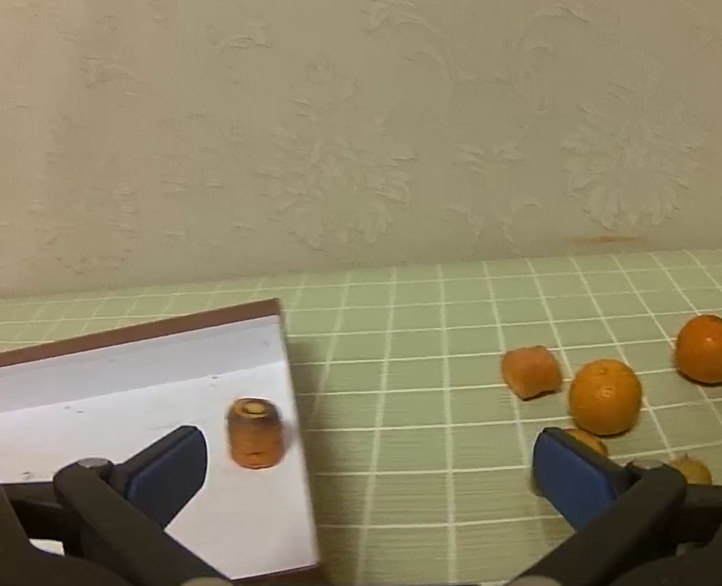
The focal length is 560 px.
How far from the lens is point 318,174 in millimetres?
480

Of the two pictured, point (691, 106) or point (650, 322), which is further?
point (691, 106)

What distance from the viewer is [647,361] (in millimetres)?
312

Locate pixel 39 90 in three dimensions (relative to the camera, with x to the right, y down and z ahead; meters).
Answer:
(-0.321, -0.202, 0.461)

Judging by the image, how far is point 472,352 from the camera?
35.0cm

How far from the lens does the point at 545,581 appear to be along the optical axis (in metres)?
0.061

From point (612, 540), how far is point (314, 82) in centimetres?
43.9

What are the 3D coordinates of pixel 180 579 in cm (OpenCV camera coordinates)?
(-2.3, 3.7, 6.2)

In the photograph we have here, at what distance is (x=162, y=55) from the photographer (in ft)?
1.451

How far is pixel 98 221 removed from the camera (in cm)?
51.6

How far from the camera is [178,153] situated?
48.2 centimetres

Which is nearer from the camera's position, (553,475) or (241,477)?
(553,475)

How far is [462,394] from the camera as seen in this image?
31.3 cm

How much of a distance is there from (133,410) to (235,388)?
6.8 cm

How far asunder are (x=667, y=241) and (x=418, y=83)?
0.274 m

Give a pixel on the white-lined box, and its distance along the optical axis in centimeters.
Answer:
(14, 393), 33.4 centimeters

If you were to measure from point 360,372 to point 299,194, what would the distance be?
205 millimetres

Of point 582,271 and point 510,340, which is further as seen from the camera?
point 582,271
